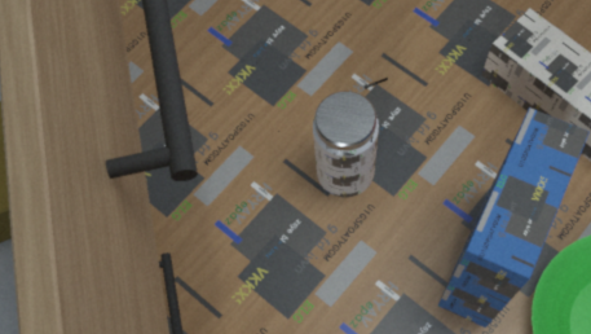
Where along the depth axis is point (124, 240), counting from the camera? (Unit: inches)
11.9

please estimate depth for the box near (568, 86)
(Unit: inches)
33.7

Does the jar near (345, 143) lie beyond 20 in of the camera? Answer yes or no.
Yes.

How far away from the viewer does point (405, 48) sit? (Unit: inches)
38.5

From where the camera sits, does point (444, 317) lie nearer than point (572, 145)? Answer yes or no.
No.

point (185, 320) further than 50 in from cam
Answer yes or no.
No.

